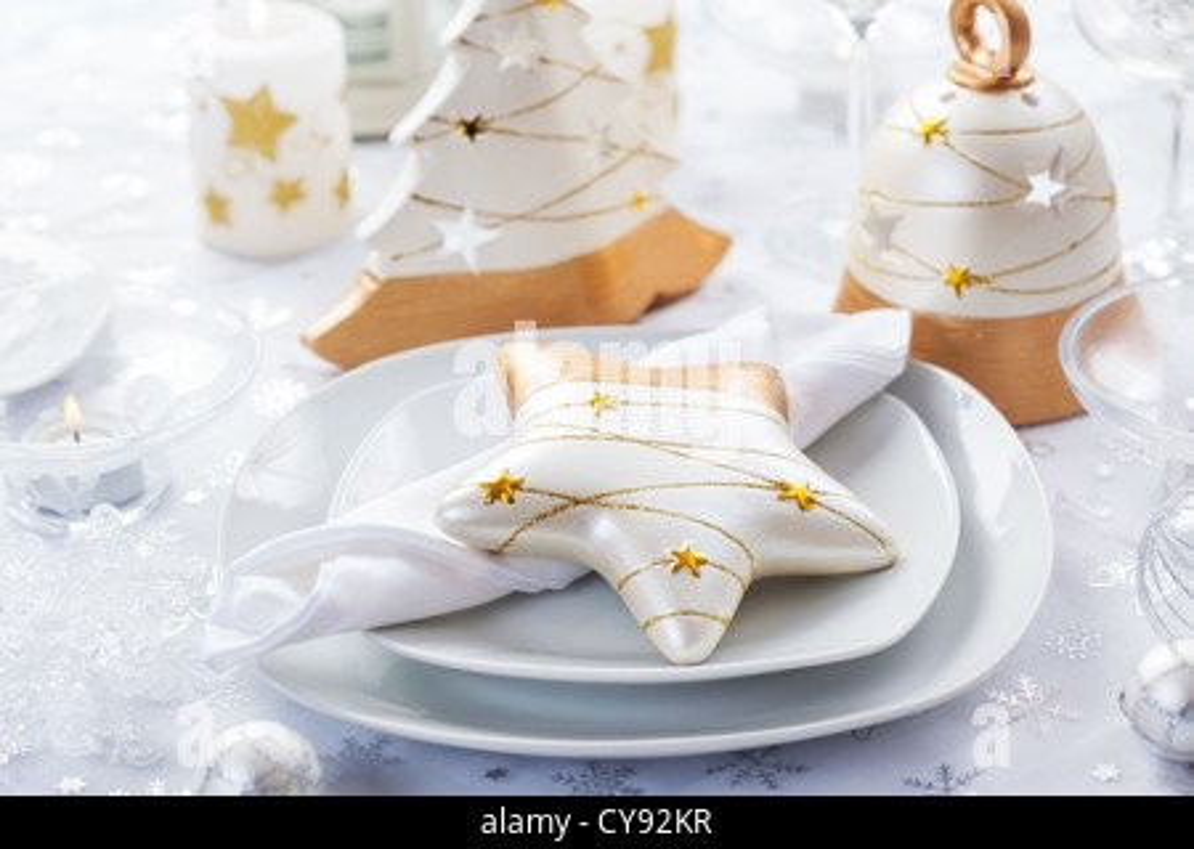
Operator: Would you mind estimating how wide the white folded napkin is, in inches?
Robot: 1.8
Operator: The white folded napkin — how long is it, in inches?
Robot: 9.4
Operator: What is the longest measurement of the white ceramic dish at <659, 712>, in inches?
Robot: 9.8
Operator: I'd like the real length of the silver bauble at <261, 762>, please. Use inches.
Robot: 1.3
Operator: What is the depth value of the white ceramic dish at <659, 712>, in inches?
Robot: 30.0
